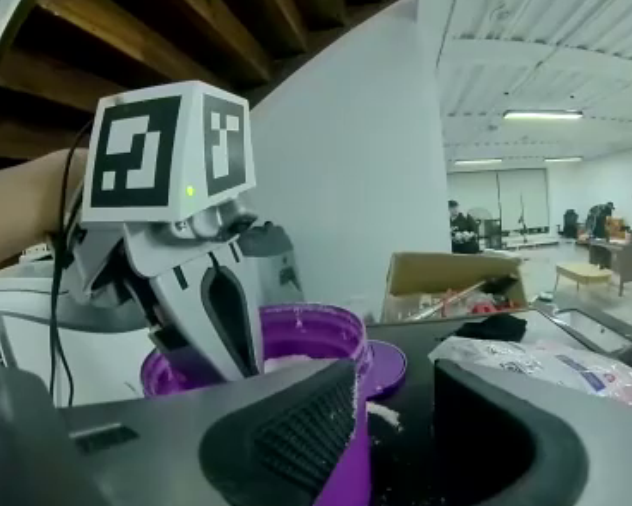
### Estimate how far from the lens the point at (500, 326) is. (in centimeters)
39.4 centimeters

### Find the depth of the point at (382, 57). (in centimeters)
126.6 centimeters

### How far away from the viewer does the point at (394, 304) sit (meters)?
0.978 meters

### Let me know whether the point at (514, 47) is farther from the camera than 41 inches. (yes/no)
yes

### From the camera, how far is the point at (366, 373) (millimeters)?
169 millimeters

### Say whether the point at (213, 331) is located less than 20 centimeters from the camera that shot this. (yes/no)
yes

